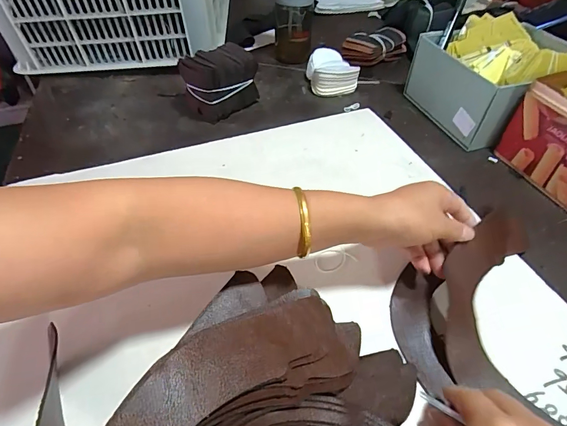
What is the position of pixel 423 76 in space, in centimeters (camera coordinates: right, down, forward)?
(25.7, -25.1, 65.9)

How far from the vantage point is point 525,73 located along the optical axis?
1.743 feet

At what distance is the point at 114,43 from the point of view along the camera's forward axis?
2.262ft

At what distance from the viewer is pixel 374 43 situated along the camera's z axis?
0.751 m

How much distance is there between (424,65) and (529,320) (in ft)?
1.553

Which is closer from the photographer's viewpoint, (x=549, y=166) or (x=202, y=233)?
(x=202, y=233)

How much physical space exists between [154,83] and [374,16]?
689mm

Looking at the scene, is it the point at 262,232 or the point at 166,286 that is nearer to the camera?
the point at 262,232

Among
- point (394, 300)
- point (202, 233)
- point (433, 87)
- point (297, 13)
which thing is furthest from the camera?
point (297, 13)

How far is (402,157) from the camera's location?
54.5cm

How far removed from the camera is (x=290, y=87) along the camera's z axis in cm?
70.2

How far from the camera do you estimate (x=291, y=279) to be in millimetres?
349

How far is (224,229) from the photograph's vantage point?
274mm

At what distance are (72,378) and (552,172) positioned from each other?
2.038 ft

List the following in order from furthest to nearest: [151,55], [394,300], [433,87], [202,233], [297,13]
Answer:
[297,13] > [151,55] > [433,87] > [394,300] > [202,233]

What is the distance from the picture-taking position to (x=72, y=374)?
1.054 feet

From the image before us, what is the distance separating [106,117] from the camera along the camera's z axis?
623mm

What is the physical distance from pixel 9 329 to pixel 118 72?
54.3 centimetres

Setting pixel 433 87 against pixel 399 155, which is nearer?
pixel 399 155

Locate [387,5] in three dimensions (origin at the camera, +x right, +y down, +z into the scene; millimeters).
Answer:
(302, -604, 1042)

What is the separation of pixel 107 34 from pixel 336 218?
2.062 ft

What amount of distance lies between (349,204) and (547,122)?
363 millimetres

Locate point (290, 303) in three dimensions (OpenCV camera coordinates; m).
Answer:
(0.006, 0.081, 0.321)
